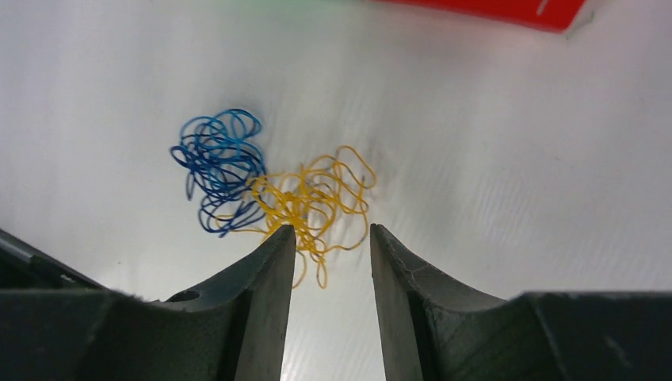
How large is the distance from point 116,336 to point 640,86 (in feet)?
0.807

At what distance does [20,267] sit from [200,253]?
0.774 feet

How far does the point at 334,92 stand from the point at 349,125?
0.082ft

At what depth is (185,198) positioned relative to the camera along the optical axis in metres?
0.290

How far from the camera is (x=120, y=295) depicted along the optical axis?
0.035 meters

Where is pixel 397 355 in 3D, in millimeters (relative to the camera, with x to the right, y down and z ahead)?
(15, 40, 83)

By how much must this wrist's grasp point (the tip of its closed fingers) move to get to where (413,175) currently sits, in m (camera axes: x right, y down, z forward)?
(0.053, -0.028, 0.076)

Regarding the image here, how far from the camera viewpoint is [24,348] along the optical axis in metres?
0.031

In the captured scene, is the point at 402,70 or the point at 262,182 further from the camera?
the point at 262,182

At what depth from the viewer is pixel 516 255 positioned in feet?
0.693

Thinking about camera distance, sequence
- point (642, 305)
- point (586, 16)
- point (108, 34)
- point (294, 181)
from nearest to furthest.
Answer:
point (642, 305) < point (586, 16) < point (294, 181) < point (108, 34)

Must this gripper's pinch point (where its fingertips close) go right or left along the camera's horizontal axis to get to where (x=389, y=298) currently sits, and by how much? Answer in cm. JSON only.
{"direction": "right", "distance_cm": 1.7}

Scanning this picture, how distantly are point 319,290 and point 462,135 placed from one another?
150 millimetres

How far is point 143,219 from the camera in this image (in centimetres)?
30.9

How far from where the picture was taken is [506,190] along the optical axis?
0.208 meters

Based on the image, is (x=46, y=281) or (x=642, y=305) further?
(x=46, y=281)

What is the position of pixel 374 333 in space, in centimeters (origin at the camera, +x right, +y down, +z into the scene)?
(2.9, 10.4, 24.9)

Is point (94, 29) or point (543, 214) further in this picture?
point (94, 29)

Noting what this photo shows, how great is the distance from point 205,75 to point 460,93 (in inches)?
7.46

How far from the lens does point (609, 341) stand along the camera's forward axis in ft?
0.101

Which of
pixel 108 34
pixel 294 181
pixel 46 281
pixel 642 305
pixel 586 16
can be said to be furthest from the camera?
pixel 46 281

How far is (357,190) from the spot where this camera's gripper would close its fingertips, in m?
0.093

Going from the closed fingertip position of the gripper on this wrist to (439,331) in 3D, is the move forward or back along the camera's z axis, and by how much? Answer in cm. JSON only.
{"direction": "back", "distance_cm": 10.0}

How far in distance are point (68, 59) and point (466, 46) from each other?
344 mm

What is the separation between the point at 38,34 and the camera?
32.1 centimetres

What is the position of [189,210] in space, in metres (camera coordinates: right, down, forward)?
(-0.123, 0.016, 0.290)

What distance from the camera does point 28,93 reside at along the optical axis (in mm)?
336
